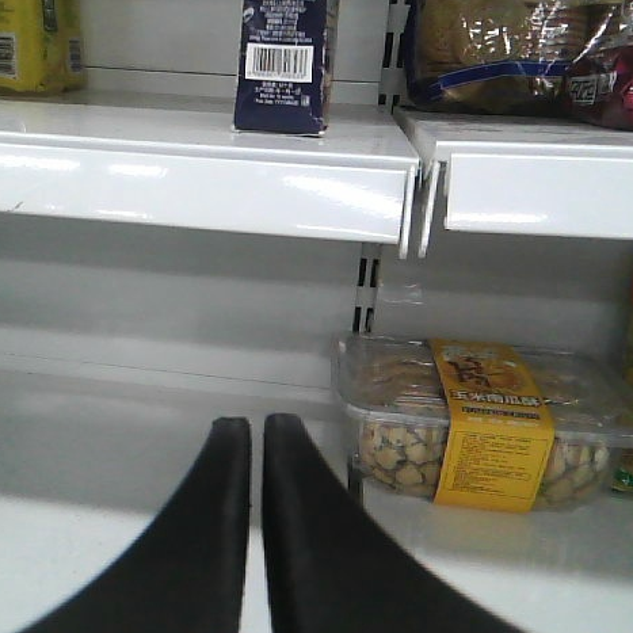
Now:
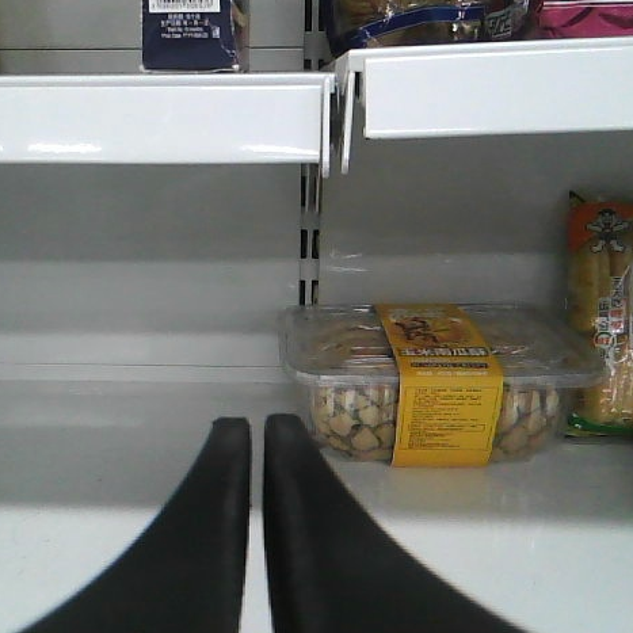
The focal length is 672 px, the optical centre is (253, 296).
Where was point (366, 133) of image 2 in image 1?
[446, 224]
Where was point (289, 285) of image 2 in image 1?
[344, 310]
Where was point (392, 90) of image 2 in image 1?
[475, 185]
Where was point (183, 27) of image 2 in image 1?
[275, 94]
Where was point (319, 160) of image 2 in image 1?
[398, 242]
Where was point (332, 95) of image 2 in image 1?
[416, 179]
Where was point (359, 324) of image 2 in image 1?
[412, 359]
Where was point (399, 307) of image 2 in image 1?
[453, 343]
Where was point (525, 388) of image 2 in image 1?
[575, 442]
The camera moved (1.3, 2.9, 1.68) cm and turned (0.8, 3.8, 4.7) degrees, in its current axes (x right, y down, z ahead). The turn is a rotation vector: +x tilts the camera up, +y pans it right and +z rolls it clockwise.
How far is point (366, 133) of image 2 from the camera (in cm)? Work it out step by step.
Match in image 1: (446, 224)
Lens distortion: small
Without the rotation = (446, 224) rotated by (-0.8, -3.8, -4.7) degrees = (392, 221)
Disparity in y = 221 - 133 = 88 px
Pixels from centre = 221 - 296 = -75 px
Depth = (focal length * move down - pixels from centre * move ahead) / disparity = (672 * 2.9 - (-75) * 1.68) / 88 = (1948.8 - (-126)) / 88 = 2074.8 / 88 = 23.6 cm
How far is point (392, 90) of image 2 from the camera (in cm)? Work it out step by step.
Match in image 1: (475, 185)
Lens distortion: small
Without the rotation = (475, 185) rotated by (-0.8, -3.8, -4.7) degrees = (417, 181)
Disparity in y = 181 - 90 = 91 px
Pixels from centre = 181 - 296 = -115 px
Depth = (focal length * move down - pixels from centre * move ahead) / disparity = (672 * 2.9 - (-115) * 1.68) / 91 = (1948.8 - (-193.2)) / 91 = 2142 / 91 = 23.5 cm
